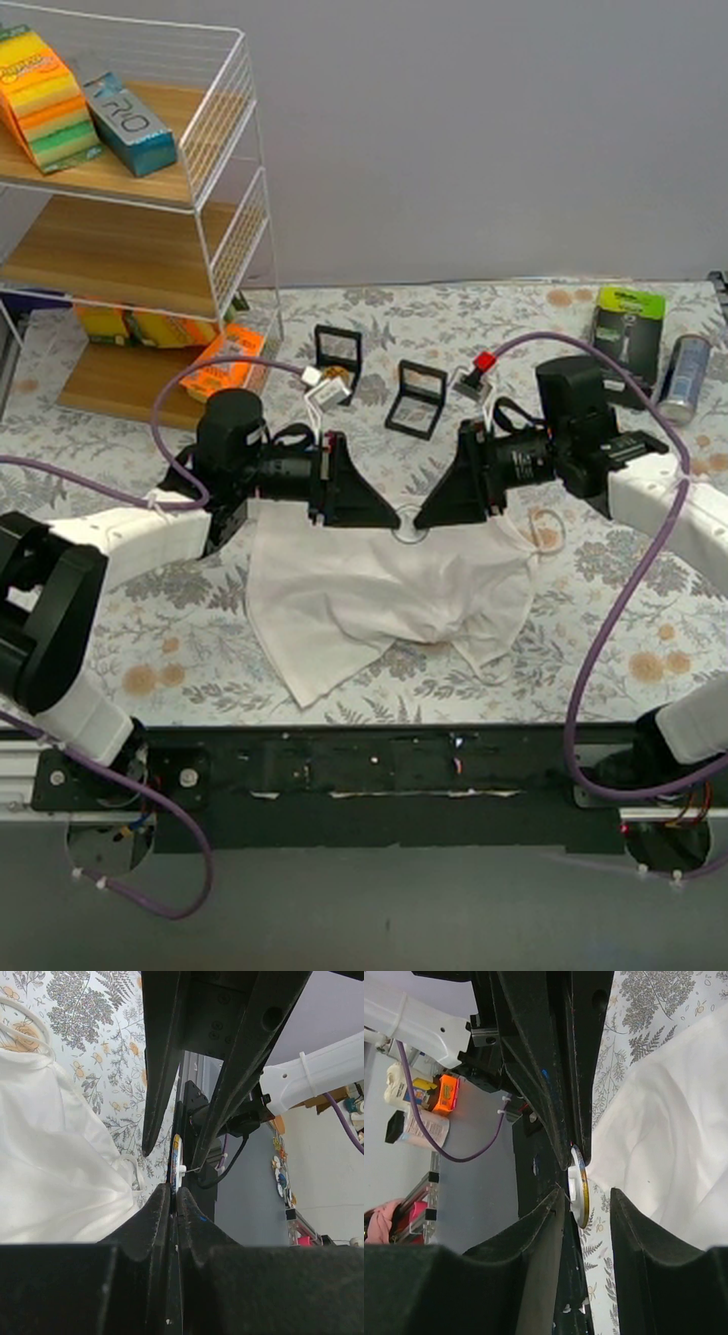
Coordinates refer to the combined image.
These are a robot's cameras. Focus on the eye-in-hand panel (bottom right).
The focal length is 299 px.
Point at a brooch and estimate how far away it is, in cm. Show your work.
Pixel: (580, 1188)
Edge pixels: (574, 1145), (582, 1228)
Span in the image = √((582 − 574)² + (1228 − 1145)²) = 83 px
Physical span ≈ 4.1 cm
Distance from the camera = focal length × physical span ÷ span in the image = 299 × 4.1 ÷ 83 = 14.8 cm
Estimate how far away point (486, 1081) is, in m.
0.47
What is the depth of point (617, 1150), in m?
0.36
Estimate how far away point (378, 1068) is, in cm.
218.5
